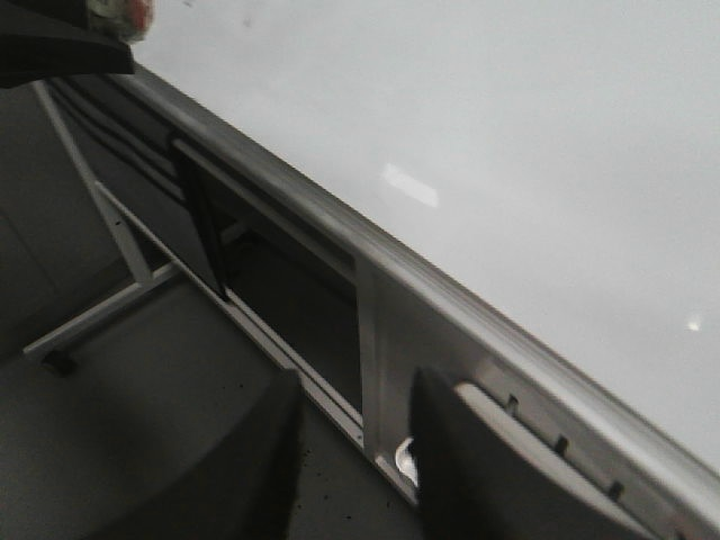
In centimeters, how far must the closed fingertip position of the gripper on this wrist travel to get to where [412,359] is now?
34.6

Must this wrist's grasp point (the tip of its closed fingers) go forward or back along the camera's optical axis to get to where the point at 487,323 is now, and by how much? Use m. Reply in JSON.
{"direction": "forward", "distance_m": 0.162}

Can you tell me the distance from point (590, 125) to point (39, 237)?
3.919ft

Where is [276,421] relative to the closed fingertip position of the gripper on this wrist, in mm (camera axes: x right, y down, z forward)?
(-15, -6, -29)

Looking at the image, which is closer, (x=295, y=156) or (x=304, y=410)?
(x=304, y=410)

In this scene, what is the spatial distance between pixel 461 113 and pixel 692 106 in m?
0.11

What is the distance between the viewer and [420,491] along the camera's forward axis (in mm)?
108

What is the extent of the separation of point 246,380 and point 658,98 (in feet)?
3.85

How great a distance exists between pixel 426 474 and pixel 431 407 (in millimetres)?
15

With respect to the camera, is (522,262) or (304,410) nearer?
(304,410)

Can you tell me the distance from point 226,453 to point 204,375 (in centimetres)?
130.2

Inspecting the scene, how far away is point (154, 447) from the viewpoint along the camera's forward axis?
120.9cm

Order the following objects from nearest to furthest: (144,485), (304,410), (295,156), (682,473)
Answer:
(304,410) → (682,473) → (295,156) → (144,485)

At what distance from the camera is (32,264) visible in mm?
1189

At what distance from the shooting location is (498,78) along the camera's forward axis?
0.935ft

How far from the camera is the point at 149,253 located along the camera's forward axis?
132.4 centimetres

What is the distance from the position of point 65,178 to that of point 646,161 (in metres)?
1.14

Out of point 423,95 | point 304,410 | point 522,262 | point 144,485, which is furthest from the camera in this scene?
point 144,485

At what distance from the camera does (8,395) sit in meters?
1.30

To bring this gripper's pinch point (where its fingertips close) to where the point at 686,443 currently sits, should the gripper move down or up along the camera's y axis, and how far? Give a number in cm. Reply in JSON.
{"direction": "down", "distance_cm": 4.5}

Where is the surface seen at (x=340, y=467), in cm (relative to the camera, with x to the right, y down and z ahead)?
(-4.3, 37.3, 98.6)

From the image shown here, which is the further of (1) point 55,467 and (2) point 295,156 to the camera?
(1) point 55,467

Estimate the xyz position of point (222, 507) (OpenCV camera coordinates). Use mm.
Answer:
(-17, 30, 67)

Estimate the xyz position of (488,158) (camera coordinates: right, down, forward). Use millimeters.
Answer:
(64, -52, 286)

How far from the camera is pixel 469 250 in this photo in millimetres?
290

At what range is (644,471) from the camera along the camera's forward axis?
23.8 cm

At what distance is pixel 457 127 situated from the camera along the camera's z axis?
0.30m
